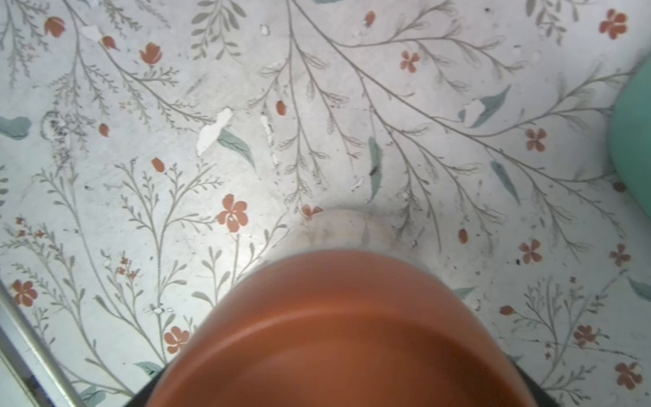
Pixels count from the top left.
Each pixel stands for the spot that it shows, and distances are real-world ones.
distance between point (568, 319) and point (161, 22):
295 mm
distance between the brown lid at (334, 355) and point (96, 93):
197 mm
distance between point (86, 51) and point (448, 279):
248 mm
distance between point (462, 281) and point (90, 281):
222 mm
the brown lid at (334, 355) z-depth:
53 mm
